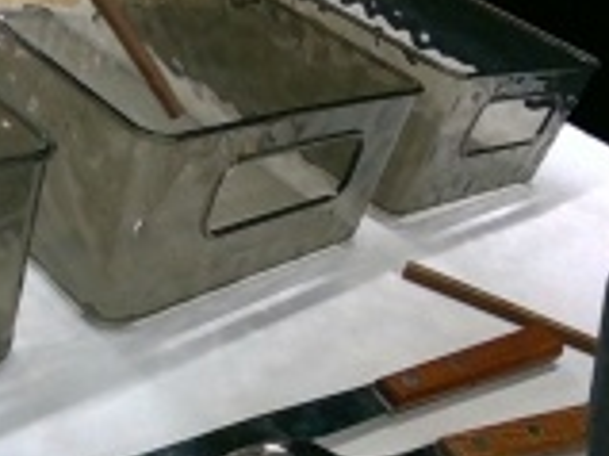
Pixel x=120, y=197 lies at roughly 0.251 metres from the camera.
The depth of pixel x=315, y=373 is 0.296 metres.
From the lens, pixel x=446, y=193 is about 0.433 metres away.
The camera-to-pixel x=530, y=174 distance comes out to 0.499 metres.
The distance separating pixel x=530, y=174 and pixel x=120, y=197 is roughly 0.310 metres.
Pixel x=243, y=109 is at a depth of 0.421 metres.
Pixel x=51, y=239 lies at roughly 0.280 metres from the camera.
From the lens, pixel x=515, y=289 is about 0.396 metres away.
